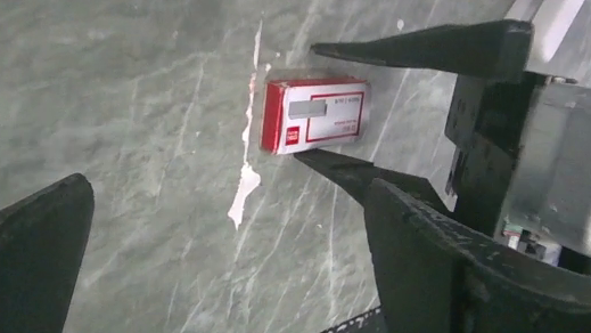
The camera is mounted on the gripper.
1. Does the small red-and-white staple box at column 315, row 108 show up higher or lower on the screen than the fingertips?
higher
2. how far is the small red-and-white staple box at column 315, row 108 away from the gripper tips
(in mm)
about 134 millimetres
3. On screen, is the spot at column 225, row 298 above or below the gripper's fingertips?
below
